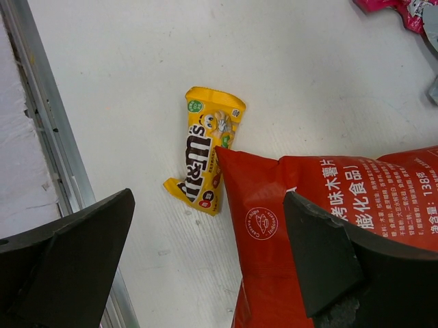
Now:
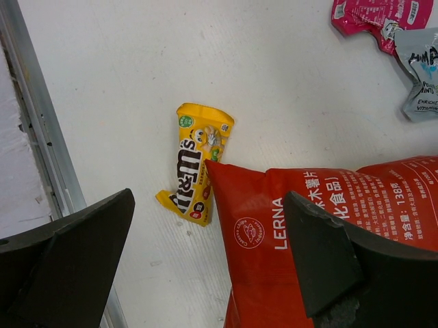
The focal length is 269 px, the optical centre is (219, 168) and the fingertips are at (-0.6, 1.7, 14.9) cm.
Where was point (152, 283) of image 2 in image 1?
[160, 273]
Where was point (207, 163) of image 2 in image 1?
[217, 150]
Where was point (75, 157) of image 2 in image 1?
[82, 144]
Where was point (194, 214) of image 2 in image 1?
[203, 203]
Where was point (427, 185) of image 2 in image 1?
out of view
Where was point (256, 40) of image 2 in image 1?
[270, 20]
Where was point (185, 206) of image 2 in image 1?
[194, 195]
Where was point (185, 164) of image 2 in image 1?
[194, 151]
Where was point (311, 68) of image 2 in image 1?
[328, 49]
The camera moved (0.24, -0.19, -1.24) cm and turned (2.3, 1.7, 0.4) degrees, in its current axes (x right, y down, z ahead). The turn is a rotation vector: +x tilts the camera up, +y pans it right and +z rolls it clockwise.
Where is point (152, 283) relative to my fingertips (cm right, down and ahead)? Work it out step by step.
In image 1: (160, 273)
Lens distortion: small
With the camera's turn undone = (160, 273) rotated by (-2.3, -1.7, -0.4) degrees = (151, 287)
Shift in y = 287 - 283 = 4 px, too small to triangulate
Depth by eye ≈ 30.4 cm
Right of the camera ≈ -7.6 cm
Down from the camera ≈ 13.2 cm
From the fingertips = (right, down, depth) - fingertips = (-7.6, 13.2, 30.4) - (-0.6, 1.7, 14.9) = (-7.0, 11.5, 15.5) cm
If I closed now, would that point be between the fingertips? no
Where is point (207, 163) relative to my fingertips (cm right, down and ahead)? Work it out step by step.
In image 1: (217, 150)
Lens distortion: small
With the camera's turn undone = (217, 150) rotated by (-2.3, -1.7, -0.4) degrees = (209, 161)
Shift in x = 209 - 207 = 2 px, too small to triangulate
Depth by eye ≈ 26.0 cm
Right of the camera = (x - centre x) × depth / focal length = (207 - 219) × 26.0 / 269 = -1.2 cm
Down from the camera = (y - centre y) × depth / focal length = (163 - 168) × 26.0 / 269 = -0.5 cm
From the fingertips = (right, down, depth) - fingertips = (-1.2, -0.5, 26.0) - (-0.6, 1.7, 14.9) = (-0.6, -2.2, 11.1) cm
If I closed now, would that point be between the fingertips? no
